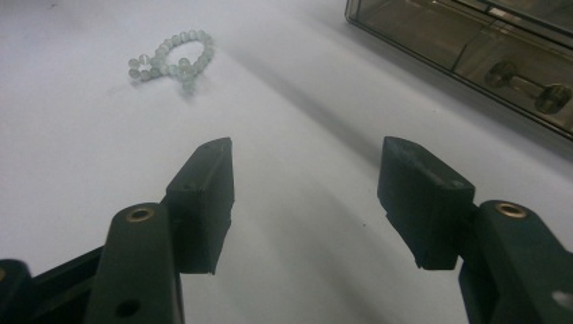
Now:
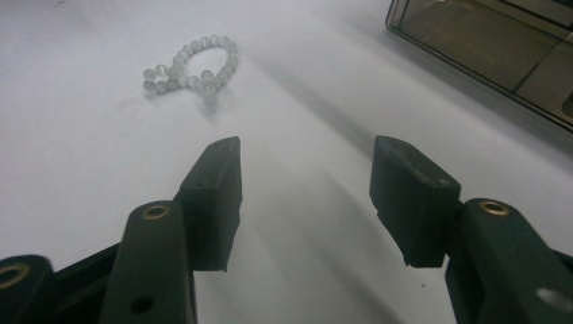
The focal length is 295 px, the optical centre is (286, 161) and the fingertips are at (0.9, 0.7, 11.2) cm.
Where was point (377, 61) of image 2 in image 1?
[337, 49]
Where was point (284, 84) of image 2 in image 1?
[254, 70]
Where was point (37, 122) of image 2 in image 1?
[35, 107]
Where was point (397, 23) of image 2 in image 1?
[355, 15]
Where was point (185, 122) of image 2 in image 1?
[166, 103]
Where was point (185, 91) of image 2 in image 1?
[166, 78]
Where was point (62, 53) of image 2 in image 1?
[56, 49]
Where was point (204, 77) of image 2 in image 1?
[182, 64]
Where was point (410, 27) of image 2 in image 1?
[365, 18]
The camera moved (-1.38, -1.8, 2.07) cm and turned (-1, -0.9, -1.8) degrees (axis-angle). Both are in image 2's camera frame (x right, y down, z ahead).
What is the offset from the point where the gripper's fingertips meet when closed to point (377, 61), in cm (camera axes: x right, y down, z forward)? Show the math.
In image 1: (337, 49)
Lens distortion: small
Without the rotation = (337, 49) rotated by (1, 0.9, 1.8) degrees = (346, 44)
Disparity in x = 346 − 377 = -31 px
Pixels from centre = 346 − 286 = 60 px
Depth = (focal length × move right − pixels from centre × move ahead) / disparity = (295 × (-1.38) − 60 × 2.07) / (-31) = (-407.1 − 124.2) / (-31) = -531.3 / (-31) = 17.1 cm
Right of the camera ≈ 5.4 cm
Down from the camera ≈ -5.9 cm
From the fingertips = (right, down, depth) − fingertips = (5.4, -5.9, 17.1) − (0.9, 0.7, 11.2) = (4.5, -6.6, 5.9) cm
Between the fingers? no
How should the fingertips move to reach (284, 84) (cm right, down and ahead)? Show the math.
In image 1: (254, 70)
Lens distortion: small
Without the rotation = (254, 70) rotated by (1, 0.9, 1.8) degrees = (261, 64)
Disparity in x = 261 − 284 = -23 px
Pixels from centre = 261 − 286 = -25 px
Depth = (focal length × move right − pixels from centre × move ahead) / disparity = (295 × (-1.38) − (-25) × 2.07) / (-23) = (-407.1 − (-51.75)) / (-23) = -355.35 / (-23) = 15.5 cm
Right of the camera = (x − centre x) × depth / focal length = (284 − 286) × 15.5 / 295 = -0.1 cm
Down from the camera = (y − centre y) × depth / focal length = (84 − 161) × 15.5 / 295 = -4.0 cm
From the fingertips = (right, down, depth) − fingertips = (-0.1, -4.0, 15.5) − (0.9, 0.7, 11.2) = (-1.0, -4.7, 4.3) cm
Between the fingers? no
